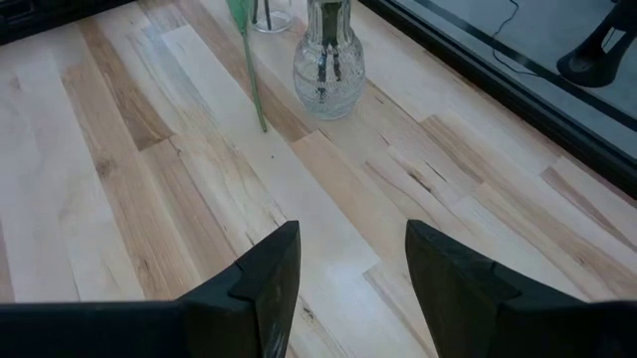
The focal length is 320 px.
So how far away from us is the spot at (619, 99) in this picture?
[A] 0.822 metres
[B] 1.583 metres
B
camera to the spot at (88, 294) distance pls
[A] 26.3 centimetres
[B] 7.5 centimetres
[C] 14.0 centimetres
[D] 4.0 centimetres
A
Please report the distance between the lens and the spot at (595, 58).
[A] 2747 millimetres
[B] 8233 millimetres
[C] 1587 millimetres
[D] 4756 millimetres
C
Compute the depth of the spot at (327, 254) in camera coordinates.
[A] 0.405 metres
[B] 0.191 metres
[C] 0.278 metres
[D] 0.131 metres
C
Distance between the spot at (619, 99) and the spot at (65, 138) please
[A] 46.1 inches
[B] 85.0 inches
B
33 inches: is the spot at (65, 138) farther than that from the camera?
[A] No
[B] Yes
A
